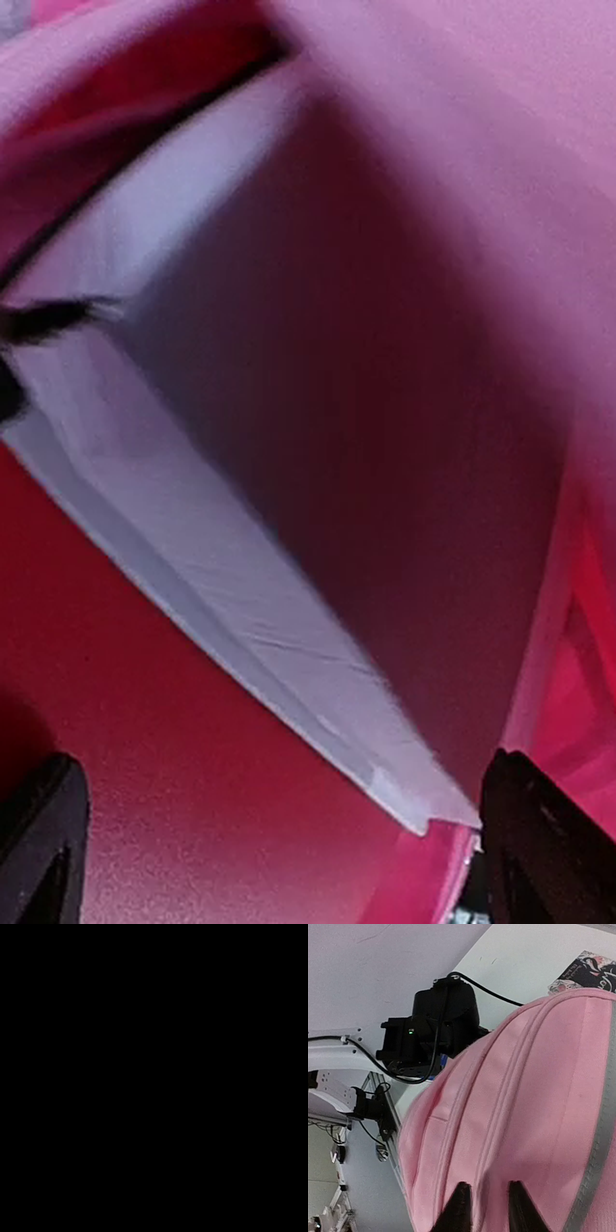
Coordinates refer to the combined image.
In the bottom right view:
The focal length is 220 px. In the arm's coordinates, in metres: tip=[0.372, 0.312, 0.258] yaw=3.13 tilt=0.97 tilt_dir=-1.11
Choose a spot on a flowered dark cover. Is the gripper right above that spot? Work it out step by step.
Flowered dark cover: at (613, 980)
Spot straight below the gripper: (588, 1161)
Error right in the image: about 0.100 m
Error up in the image: about 0.283 m
Image right, in the arm's axes = (cos(yaw), sin(yaw)) = (cos(3.13), sin(3.13)) = (-1.000, 0.012)
Image up, in the arm's axes = (-sin(yaw), cos(yaw)) = (-0.012, -1.000)
Move = error right * image right + error up * image up = 0.100 * (-1.000, 0.012) + 0.283 * (-0.012, -1.000) = (-0.103, -0.282) m
Target = tip + move = (0.372, 0.312) + (-0.103, -0.282) = (0.269, 0.030) m
Length of the move = sqrt((-0.103)^2 + (-0.282)^2) = 0.300 m
Lined up (within 0.02 m)? 0.300 >= 0.02, so no
